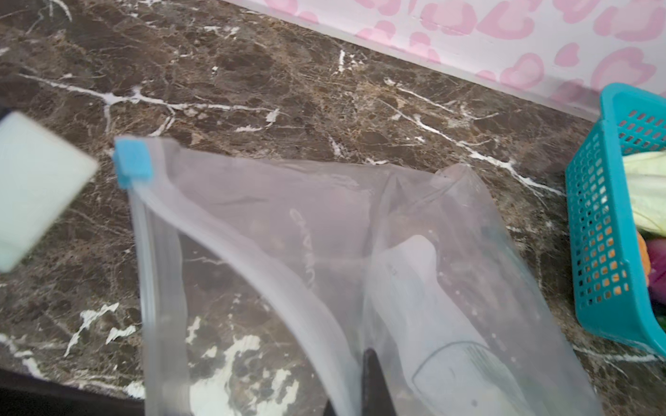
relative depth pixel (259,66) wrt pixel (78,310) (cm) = 12.1
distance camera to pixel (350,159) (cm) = 36.8
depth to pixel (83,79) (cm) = 37.5
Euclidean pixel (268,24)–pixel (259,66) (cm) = 7.4
